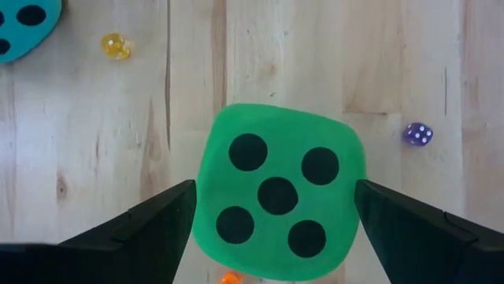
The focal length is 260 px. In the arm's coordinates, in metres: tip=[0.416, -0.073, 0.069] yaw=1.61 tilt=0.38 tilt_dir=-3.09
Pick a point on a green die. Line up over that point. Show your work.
Green die: pixel (282, 169)
Spot straight below the gripper: (277, 188)
Error right in the image: about 0.002 m
Error up in the image: about 0.008 m
Image right, in the arm's axes = (cos(yaw), sin(yaw)) = (cos(1.61), sin(1.61)) = (-0.039, 0.999)
Image up, in the arm's axes = (-sin(yaw), cos(yaw)) = (-0.999, -0.039)
Move = error right * image right + error up * image up = 0.002 * (-0.039, 0.999) + 0.008 * (-0.999, -0.039) = (-0.008, 0.002) m
Target = tip + move = (0.416, -0.073) + (-0.008, 0.002) = (0.408, -0.071) m
Distance to move = sqrt((-0.008)^2 + 0.002^2) = 0.008 m
Already lined up (within 0.02 m)? 0.008 < 0.02, so yes
